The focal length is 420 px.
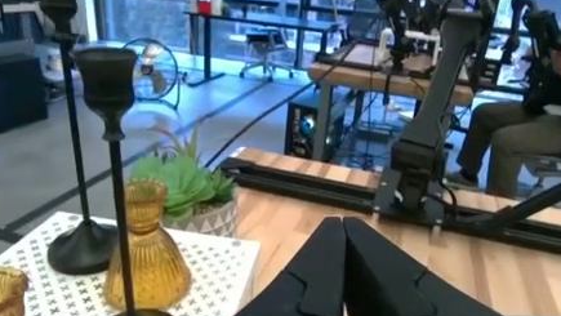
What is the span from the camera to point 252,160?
93.9 centimetres

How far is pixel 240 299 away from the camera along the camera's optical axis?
35.1 cm

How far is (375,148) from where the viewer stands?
2838mm

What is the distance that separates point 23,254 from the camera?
388 millimetres

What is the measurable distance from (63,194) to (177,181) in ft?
7.32

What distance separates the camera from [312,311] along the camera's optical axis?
0.196 ft

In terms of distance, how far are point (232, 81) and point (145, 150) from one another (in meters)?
2.04

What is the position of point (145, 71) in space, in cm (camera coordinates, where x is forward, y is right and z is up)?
(384.8, -121.1, 77.6)

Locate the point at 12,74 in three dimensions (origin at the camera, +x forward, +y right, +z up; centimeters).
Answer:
(313.8, -193.9, 60.6)

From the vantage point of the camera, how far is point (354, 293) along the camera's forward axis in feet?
0.28

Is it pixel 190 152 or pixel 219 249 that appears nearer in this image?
pixel 219 249

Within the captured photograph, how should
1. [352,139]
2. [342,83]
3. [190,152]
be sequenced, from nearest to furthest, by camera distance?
1. [190,152]
2. [342,83]
3. [352,139]

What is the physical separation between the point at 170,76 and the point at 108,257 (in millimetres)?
3911

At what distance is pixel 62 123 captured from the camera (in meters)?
3.39

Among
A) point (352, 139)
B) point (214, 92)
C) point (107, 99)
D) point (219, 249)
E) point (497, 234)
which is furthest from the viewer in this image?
point (214, 92)

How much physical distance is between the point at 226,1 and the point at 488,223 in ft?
14.33

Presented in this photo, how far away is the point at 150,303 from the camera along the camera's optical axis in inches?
12.88

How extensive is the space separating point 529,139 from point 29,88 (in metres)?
3.39

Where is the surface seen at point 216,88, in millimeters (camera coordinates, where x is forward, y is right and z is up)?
(4588, -688, 751)

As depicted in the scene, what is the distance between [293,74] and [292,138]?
2311 mm

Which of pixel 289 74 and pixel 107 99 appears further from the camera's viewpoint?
pixel 289 74

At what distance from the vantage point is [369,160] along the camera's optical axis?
265.0cm

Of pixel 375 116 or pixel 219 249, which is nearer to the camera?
pixel 219 249
